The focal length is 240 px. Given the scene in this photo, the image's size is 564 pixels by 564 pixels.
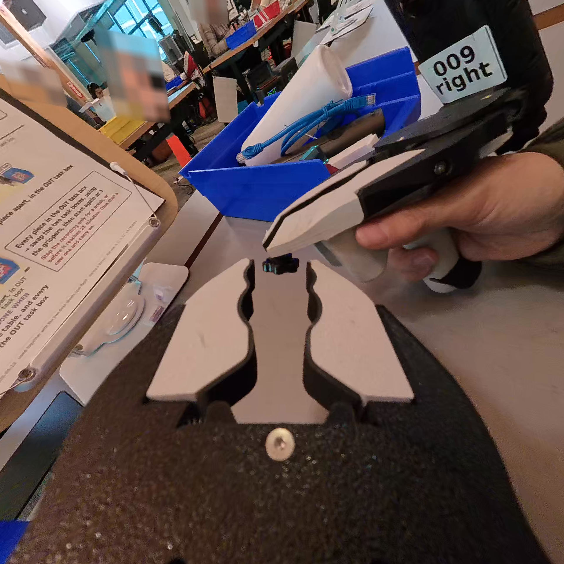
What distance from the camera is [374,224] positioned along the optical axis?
0.403 feet

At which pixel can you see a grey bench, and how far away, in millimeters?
(476, 335), 172 millimeters

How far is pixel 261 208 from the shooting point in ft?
1.14

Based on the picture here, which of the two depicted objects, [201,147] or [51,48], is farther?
[51,48]

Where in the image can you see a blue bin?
[259, 195]

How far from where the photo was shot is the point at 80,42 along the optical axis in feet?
16.16

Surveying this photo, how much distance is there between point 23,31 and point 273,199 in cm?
769.2

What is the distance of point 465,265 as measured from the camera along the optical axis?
0.17 meters

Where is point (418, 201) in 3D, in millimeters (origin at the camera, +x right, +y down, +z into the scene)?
(71, -42, 123)

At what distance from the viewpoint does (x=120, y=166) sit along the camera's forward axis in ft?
1.00

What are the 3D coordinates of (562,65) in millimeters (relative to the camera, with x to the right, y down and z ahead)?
(348, -269, 293)

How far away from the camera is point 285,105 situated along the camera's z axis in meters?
0.32

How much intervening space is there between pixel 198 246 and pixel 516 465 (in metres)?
0.45

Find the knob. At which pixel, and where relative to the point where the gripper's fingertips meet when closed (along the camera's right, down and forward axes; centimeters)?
(280, 265), offset (-0.1, 0.1, -0.4)

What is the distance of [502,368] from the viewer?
156 mm

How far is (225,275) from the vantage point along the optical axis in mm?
110

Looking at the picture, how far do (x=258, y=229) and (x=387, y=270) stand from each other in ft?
0.71

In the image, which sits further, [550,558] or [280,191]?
[280,191]

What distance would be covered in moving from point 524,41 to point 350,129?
0.20 meters

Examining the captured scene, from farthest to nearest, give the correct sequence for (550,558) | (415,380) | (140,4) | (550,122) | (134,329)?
(140,4) > (134,329) > (550,122) > (550,558) > (415,380)
